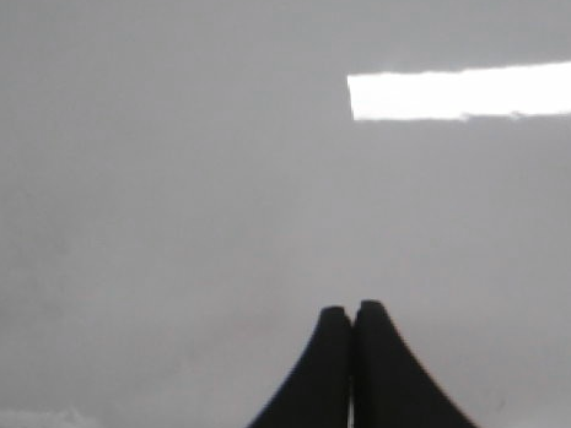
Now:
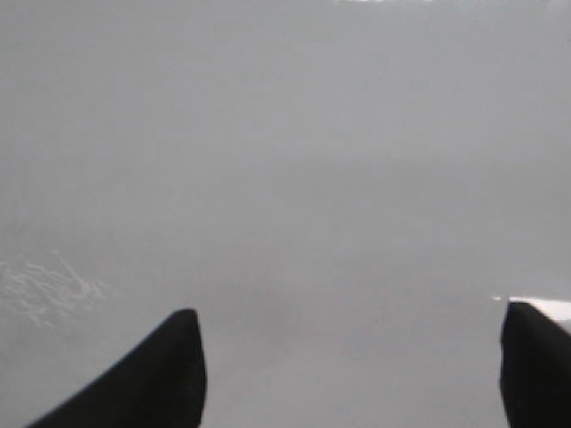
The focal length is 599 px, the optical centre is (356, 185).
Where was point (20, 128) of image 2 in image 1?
[34, 86]
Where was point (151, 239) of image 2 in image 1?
[153, 188]
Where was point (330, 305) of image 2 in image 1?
[339, 251]
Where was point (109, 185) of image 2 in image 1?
[116, 137]
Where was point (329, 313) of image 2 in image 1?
[337, 259]
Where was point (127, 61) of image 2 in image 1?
[145, 23]
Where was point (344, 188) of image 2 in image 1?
[356, 131]
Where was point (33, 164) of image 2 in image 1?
[43, 120]
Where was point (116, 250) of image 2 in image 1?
[115, 201]
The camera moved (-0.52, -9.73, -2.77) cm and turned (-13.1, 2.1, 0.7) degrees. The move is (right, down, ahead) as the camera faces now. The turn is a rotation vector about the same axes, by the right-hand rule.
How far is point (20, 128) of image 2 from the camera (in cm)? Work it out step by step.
In image 1: (34, 86)
Lens distortion: small
With the camera's turn undone = (34, 86) rotated by (13.1, -2.1, -0.7) degrees = (-20, -62)
Shift in y = -62 − 128 = -190 px
Pixels from centre = -62 − 185 = -247 px
Depth = (focal length × move down − pixels from centre × move ahead) / shift = (599 × (-9.73) − (-247) × (-2.77)) / (-190) = (-5828.27 − 684.19) / (-190) = -6512.46 / (-190) = 34.3 cm
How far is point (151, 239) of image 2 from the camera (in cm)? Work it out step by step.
In image 1: (153, 188)
Lens distortion: small
With the camera's turn undone = (153, 188) rotated by (13.1, -2.1, -0.7) degrees = (122, 51)
Shift in y = 51 − 239 = -188 px
Pixels from centre = 51 − 185 = -134 px
Depth = (focal length × move down − pixels from centre × move ahead) / shift = (599 × (-9.73) − (-134) × (-2.77)) / (-188) = (-5828.27 − 371.18) / (-188) = -6199.45 / (-188) = 33.0 cm
